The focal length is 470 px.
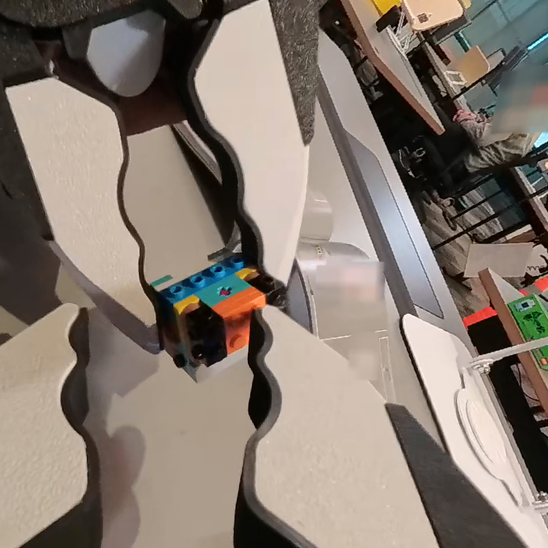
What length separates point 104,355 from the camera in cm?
18.4

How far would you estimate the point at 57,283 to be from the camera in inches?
7.22

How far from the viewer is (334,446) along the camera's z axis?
8.4cm

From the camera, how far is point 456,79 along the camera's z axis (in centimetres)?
507.2

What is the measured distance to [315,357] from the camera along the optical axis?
109 millimetres

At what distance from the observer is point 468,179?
4109 mm

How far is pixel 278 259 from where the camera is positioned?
15.9cm

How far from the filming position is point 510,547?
0.072 metres

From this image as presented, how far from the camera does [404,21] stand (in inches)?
125.11

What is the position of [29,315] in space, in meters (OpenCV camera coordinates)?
(-0.095, 0.016, 0.165)

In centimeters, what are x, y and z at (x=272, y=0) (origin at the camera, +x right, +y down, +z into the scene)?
(-0.4, -6.9, 13.8)

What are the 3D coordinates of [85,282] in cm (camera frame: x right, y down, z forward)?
(-5.9, 0.3, 13.8)
